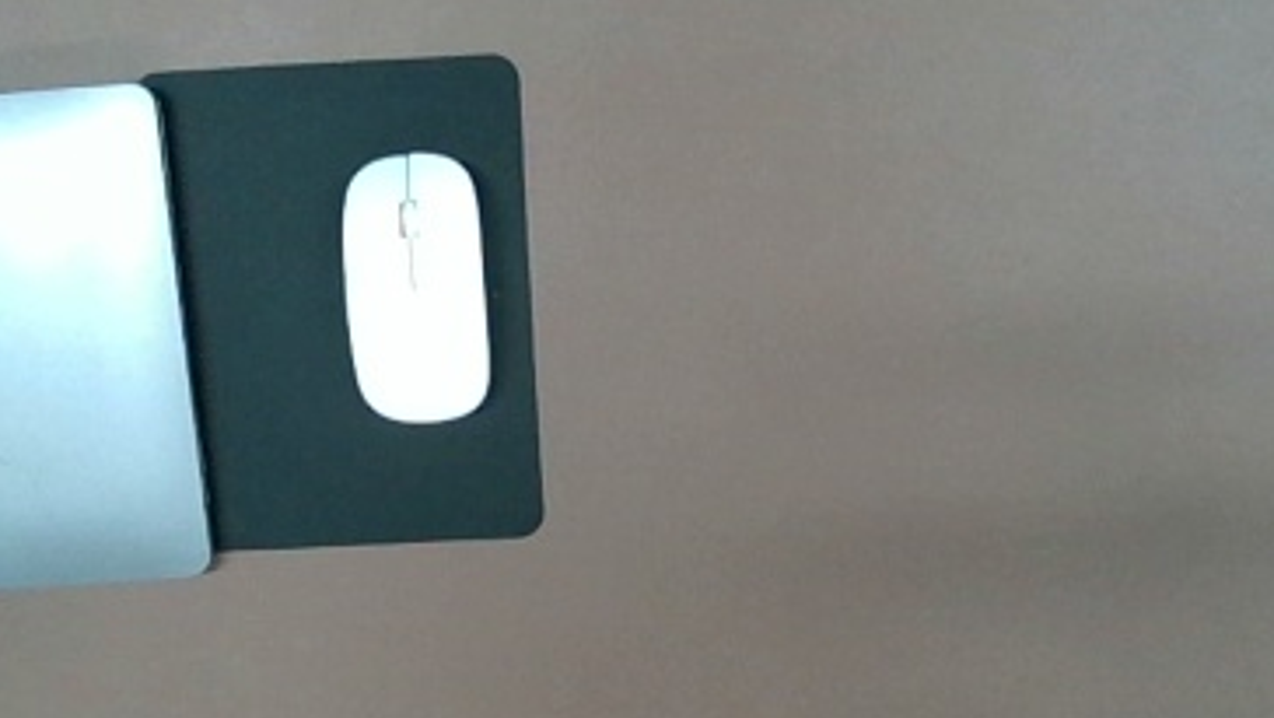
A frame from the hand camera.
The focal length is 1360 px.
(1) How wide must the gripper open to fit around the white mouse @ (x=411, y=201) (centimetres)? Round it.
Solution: Around 6 centimetres across.
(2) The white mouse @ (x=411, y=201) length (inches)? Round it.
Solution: I'd say 4 inches.
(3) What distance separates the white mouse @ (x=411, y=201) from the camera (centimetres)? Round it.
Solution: Estimated at 57 centimetres.
